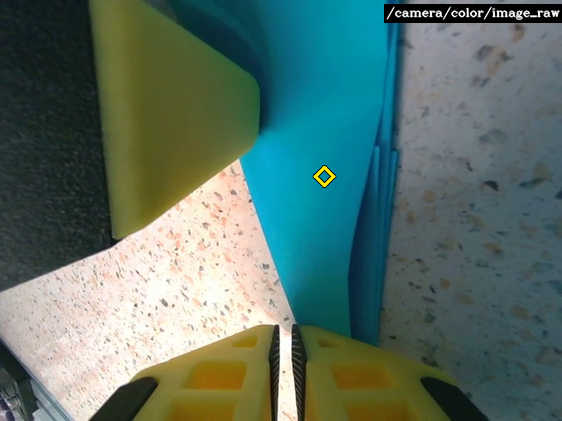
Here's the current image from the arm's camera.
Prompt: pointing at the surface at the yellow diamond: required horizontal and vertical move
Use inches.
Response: Right: 0.3 inches and up: 1.8 inches

